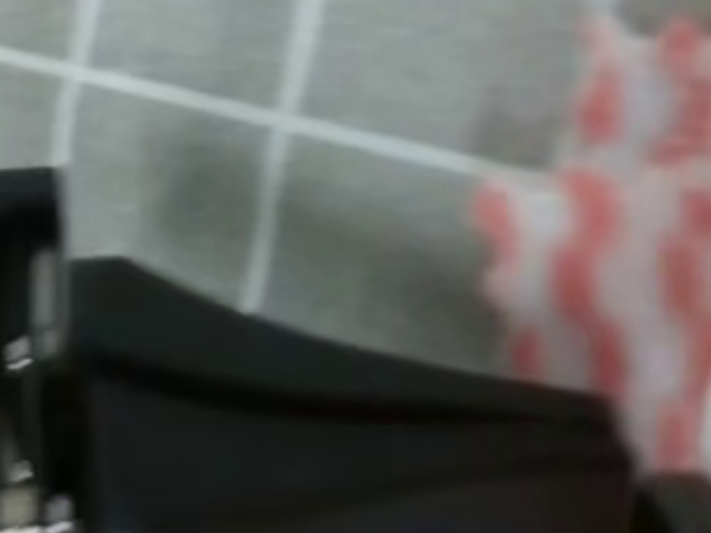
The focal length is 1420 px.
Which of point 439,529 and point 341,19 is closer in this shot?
point 439,529

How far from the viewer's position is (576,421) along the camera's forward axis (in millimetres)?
171

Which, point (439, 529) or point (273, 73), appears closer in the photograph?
point (439, 529)

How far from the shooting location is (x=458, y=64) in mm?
217

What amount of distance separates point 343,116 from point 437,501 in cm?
8.5

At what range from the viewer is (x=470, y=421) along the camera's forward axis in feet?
0.545

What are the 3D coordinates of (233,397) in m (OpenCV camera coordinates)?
(-0.013, 0.015, 0.158)

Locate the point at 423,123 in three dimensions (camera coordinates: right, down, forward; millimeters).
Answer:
(10, -22, 219)

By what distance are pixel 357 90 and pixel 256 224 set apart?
0.028 meters

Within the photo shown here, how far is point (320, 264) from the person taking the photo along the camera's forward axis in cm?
22.9

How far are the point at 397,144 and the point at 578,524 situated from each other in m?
0.074

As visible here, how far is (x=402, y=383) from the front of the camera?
16.5 cm

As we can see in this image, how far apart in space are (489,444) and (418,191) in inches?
2.52

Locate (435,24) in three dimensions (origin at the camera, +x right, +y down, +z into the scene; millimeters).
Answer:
(12, -36, 219)

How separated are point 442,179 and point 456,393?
2.26 inches

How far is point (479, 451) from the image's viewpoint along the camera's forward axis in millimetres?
163

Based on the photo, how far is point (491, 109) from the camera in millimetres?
214

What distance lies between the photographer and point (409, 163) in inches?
8.69

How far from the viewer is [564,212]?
0.204m

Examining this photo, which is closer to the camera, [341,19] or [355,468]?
[355,468]
